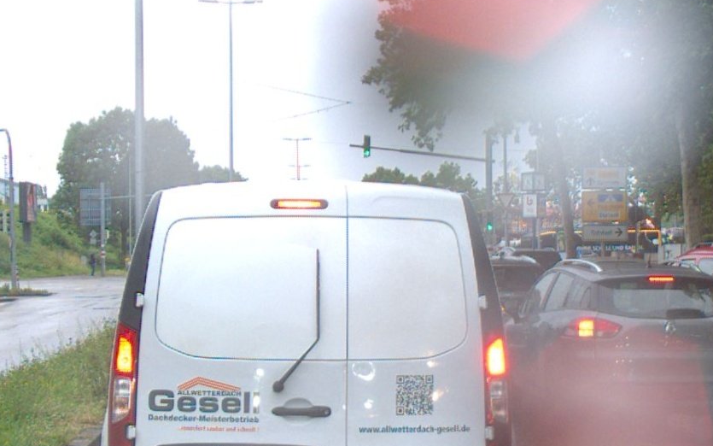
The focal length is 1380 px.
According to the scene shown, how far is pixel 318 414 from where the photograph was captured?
542 centimetres

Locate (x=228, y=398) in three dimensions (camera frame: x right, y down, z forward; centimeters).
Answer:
(-51, 67, 547)

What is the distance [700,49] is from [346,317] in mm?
25036

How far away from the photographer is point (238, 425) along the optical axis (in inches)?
214

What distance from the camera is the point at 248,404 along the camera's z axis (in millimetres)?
5461

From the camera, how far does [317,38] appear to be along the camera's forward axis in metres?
5.49

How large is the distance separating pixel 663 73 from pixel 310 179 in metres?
25.3

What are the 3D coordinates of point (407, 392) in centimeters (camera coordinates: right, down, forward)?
(20, 64, 548)

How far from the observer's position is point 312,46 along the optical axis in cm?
546

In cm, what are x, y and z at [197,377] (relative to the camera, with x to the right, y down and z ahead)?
(-63, 58, 545)

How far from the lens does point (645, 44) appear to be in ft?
111

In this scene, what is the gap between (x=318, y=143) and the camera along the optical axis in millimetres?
5452

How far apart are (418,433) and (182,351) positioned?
990 mm

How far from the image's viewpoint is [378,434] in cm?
545

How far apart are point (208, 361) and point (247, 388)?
0.59 feet

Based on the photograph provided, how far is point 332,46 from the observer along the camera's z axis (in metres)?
5.43

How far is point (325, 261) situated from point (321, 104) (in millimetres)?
593
